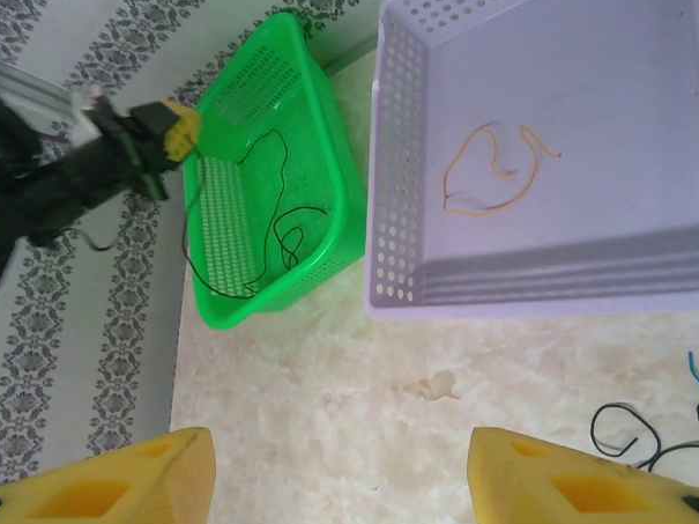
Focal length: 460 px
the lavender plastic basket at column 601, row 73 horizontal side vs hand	Right.
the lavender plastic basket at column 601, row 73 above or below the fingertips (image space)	Above.
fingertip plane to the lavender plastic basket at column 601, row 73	34.7 centimeters.
